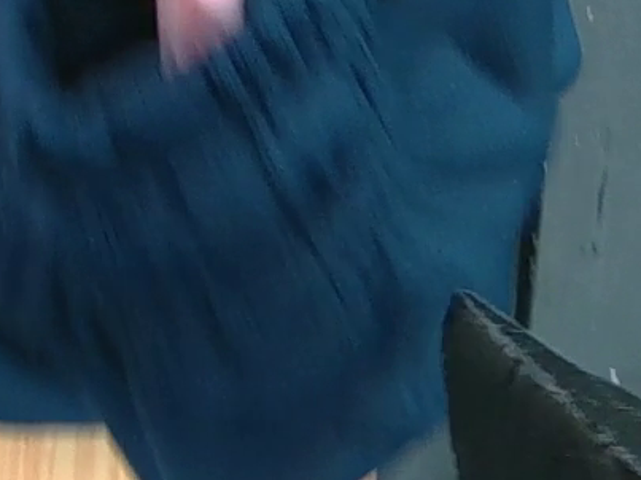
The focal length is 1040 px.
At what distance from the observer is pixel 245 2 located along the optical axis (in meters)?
0.16

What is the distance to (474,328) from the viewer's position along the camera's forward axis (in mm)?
136

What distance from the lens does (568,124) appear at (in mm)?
300

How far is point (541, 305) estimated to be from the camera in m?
0.31

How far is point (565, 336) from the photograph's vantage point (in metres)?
0.31

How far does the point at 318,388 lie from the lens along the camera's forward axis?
189 mm

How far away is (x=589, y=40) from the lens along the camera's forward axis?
0.30 meters
